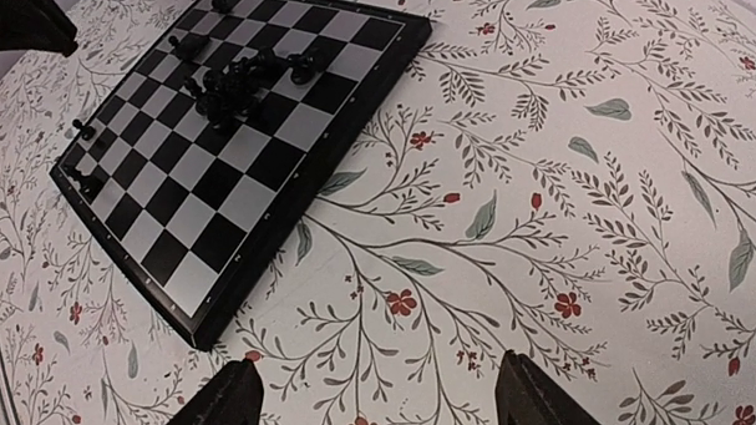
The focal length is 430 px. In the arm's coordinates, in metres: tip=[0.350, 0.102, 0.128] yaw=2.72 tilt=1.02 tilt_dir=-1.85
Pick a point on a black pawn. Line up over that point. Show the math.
Black pawn: at (87, 131)
Going straight down, the gripper lands at: (431, 391)
Offset right in the image: about -0.312 m
Offset up in the image: about 0.217 m
Image right, in the arm's axes = (cos(yaw), sin(yaw)) = (cos(2.72), sin(2.72)) = (-0.912, 0.409)
Image up, in the arm's axes = (-sin(yaw), cos(yaw)) = (-0.409, -0.912)
Move = offset right * image right + offset up * image up = -0.312 * (-0.912, 0.409) + 0.217 * (-0.409, -0.912) = (0.196, -0.326) m
Target = tip + move = (0.350, 0.102) + (0.196, -0.326) = (0.546, -0.224) m
Length of the move = sqrt(0.196^2 + (-0.326)^2) = 0.380 m
Lined up already (within 0.02 m)? 0.380 >= 0.02, so no
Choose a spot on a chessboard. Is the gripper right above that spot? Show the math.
Chessboard: at (192, 203)
Going straight down, the gripper lands at: (431, 391)
Offset right in the image: about -0.153 m
Offset up in the image: about 0.120 m
Image right, in the arm's axes = (cos(yaw), sin(yaw)) = (cos(2.72), sin(2.72)) = (-0.912, 0.409)
Image up, in the arm's axes = (-sin(yaw), cos(yaw)) = (-0.409, -0.912)
Move = offset right * image right + offset up * image up = -0.153 * (-0.912, 0.409) + 0.120 * (-0.409, -0.912) = (0.090, -0.172) m
Target = tip + move = (0.350, 0.102) + (0.090, -0.172) = (0.440, -0.070) m
Length of the move = sqrt(0.090^2 + (-0.172)^2) = 0.194 m
Lined up (within 0.02 m)? 0.194 >= 0.02, so no
